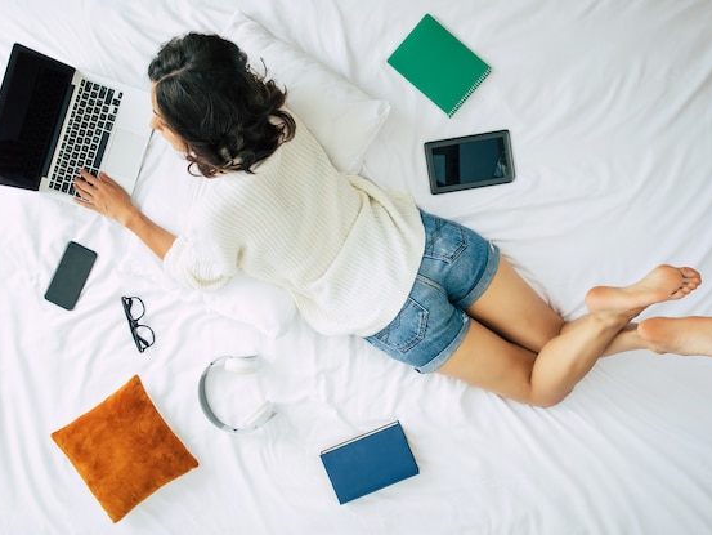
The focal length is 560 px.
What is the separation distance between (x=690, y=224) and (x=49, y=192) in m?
1.55

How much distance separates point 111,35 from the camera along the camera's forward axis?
4.90ft

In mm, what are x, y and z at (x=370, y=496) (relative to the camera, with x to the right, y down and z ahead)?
(34, 542, 1327)

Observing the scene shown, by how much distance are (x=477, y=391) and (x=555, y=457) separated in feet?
0.74

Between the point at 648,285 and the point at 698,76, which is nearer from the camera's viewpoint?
the point at 648,285

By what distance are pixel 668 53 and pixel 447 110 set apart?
0.54 metres

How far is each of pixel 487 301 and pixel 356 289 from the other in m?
0.30

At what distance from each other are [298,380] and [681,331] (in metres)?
0.84

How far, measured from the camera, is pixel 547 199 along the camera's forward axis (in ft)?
4.38

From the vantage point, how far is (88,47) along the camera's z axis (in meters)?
1.50

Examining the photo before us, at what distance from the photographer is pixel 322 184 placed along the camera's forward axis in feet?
3.78

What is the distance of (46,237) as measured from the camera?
1.47 m

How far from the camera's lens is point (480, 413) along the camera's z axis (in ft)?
4.34

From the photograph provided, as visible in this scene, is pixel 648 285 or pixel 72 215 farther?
pixel 72 215

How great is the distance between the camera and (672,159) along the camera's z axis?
51.2 inches

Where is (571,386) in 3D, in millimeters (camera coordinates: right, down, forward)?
(463, 255, 1196)

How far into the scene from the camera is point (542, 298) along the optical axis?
52.6 inches

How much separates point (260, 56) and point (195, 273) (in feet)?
1.81

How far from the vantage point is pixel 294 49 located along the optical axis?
1390 millimetres

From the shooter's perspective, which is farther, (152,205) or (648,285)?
(152,205)

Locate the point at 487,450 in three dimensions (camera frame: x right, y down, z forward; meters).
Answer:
(0.31, 0.43, 1.30)
